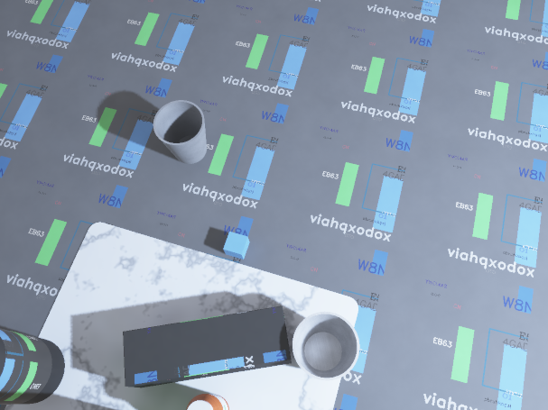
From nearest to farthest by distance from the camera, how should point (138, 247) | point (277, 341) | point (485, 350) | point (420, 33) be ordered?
1. point (277, 341)
2. point (485, 350)
3. point (138, 247)
4. point (420, 33)

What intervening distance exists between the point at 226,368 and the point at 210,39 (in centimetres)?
57.6

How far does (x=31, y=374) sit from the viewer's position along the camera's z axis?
24.83 inches

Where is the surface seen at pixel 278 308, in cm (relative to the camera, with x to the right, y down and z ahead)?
(0.6, 13.5, 66.3)

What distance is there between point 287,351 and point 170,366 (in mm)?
149

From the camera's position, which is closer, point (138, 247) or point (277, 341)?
point (277, 341)

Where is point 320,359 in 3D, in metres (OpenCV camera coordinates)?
(0.065, 0.214, 0.703)

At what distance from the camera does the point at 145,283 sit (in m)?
0.758

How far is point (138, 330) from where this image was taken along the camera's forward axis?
26.06 inches

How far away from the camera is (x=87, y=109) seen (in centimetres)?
87.3

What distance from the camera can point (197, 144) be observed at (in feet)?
2.516

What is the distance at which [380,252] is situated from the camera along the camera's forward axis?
759mm

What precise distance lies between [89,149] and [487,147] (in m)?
0.647

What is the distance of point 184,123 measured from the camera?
0.814m

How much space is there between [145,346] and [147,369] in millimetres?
29

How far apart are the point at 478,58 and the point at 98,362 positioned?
30.67 inches

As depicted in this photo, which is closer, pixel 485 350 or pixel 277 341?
pixel 277 341

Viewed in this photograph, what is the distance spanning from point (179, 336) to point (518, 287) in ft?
1.581

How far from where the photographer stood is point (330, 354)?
0.705 metres

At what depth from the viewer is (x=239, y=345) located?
0.649 m

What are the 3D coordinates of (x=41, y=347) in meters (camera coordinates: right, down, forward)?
(-0.306, 0.187, 0.671)

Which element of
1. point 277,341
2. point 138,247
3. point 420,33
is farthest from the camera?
point 420,33
